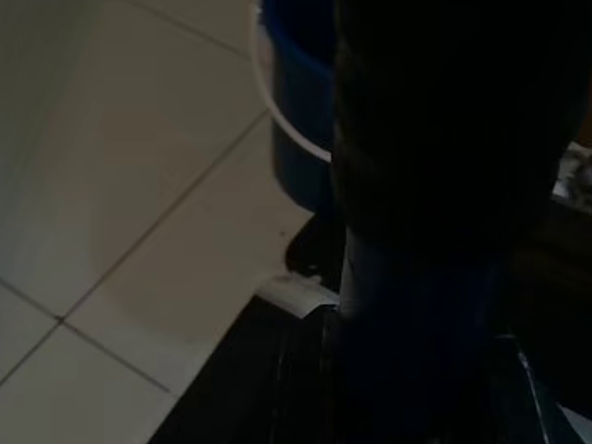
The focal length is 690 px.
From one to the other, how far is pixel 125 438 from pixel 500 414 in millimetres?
786

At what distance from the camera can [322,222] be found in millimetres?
982

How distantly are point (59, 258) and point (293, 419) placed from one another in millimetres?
904

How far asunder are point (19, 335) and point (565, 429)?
870 mm

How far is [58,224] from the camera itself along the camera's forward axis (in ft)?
3.113

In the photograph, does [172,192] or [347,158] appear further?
[172,192]

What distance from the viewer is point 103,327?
874 millimetres

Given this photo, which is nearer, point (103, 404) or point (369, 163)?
point (369, 163)

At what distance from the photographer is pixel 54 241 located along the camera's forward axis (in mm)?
935

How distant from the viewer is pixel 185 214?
979mm

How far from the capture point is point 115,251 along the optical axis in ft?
3.069

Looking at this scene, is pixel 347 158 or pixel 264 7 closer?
pixel 347 158

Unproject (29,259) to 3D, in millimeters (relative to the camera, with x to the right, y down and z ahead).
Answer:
(-348, 49, 915)

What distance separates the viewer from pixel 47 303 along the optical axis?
0.885 metres

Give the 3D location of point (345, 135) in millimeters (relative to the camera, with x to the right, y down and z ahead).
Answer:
(5, -8, 67)

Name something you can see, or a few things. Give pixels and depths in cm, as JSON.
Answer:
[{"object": "dustpan handle", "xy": [446, 157], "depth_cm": 6.0}]

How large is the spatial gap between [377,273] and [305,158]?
2.798 ft

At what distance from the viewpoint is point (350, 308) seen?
78mm
